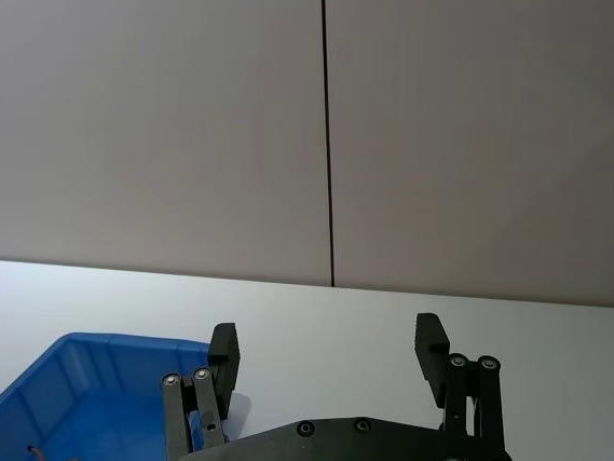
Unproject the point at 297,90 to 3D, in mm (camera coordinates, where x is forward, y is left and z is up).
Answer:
(503, 11, 167)

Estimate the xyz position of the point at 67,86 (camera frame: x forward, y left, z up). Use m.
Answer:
(0.568, 0.321, 0.193)

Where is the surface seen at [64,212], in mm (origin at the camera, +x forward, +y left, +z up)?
(667, 380, 29)

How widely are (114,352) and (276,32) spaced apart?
38.4 centimetres

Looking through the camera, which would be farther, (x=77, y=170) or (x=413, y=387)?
(x=77, y=170)

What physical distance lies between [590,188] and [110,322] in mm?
613

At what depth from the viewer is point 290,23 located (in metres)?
0.471

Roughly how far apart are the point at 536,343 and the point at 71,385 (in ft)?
1.642

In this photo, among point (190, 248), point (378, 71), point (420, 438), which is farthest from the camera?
point (190, 248)

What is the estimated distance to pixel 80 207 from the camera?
657 mm

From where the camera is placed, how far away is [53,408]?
0.409 meters

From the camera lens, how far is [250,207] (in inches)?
23.29

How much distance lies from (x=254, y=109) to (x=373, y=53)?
15.9cm

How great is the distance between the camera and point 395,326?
52.2 centimetres

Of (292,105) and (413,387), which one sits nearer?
(413,387)

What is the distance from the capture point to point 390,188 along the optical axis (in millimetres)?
532

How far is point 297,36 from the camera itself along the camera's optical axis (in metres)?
0.476

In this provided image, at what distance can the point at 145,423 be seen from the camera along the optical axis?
414mm

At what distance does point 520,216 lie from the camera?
1.666 feet

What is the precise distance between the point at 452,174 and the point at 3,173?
0.659 meters

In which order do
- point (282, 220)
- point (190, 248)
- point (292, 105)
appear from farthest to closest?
point (190, 248)
point (282, 220)
point (292, 105)

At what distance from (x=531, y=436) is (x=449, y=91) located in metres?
0.353
